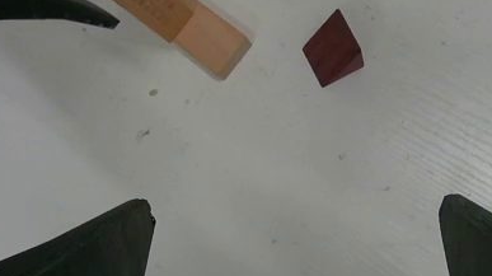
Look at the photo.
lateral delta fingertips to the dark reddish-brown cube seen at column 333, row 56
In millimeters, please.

right by 18mm

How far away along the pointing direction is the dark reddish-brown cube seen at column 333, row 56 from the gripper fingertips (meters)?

0.145m

